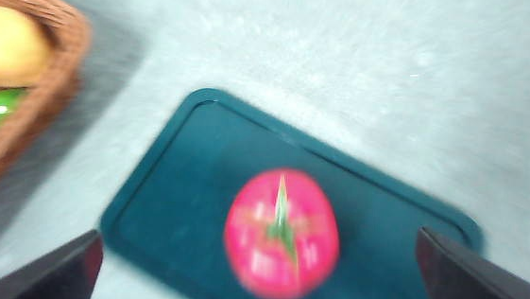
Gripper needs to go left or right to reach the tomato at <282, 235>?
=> right
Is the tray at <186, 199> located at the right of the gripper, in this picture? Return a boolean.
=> false
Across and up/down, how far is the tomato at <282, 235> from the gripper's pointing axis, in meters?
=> right 0.013, down 0.076
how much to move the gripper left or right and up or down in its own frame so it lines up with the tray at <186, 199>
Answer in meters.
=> left 0.058, down 0.095
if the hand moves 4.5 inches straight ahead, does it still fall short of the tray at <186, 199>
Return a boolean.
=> true
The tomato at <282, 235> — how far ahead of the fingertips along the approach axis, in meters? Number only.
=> 0.117
